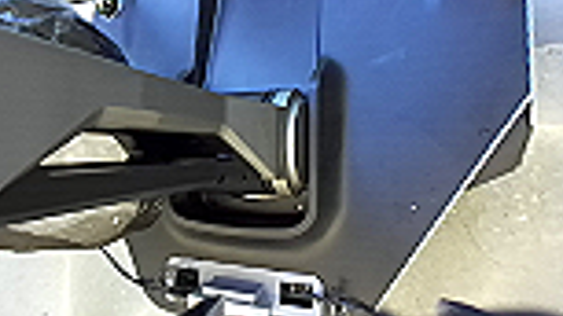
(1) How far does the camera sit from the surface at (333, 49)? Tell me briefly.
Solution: In camera coordinates, the surface at (333, 49) has a depth of 16.1 inches.
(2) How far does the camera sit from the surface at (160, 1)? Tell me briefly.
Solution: In camera coordinates, the surface at (160, 1) has a depth of 20.7 inches.
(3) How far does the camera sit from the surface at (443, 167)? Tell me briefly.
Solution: In camera coordinates, the surface at (443, 167) has a depth of 14.0 inches.
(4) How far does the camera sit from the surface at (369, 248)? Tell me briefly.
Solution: In camera coordinates, the surface at (369, 248) has a depth of 14.6 inches.
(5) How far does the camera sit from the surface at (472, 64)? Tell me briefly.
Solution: In camera coordinates, the surface at (472, 64) has a depth of 14.1 inches.
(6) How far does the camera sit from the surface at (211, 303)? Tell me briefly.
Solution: In camera coordinates, the surface at (211, 303) has a depth of 4.6 inches.
